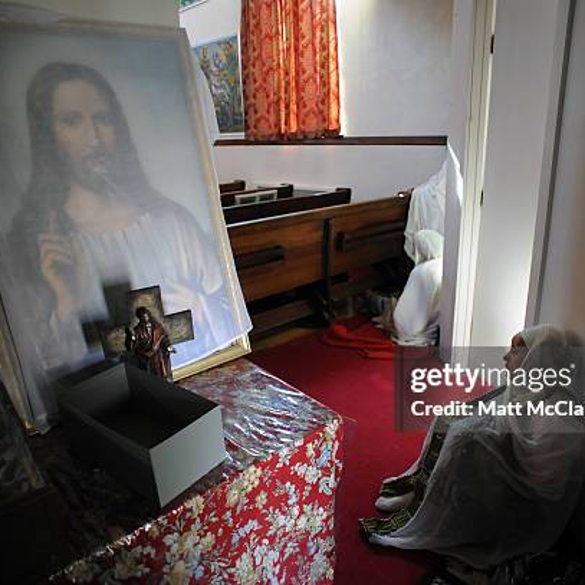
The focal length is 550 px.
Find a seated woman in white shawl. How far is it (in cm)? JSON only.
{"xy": [490, 475], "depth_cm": 195.9}
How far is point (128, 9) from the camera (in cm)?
173.5
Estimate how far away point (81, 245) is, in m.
1.695
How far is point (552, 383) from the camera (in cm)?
194.3
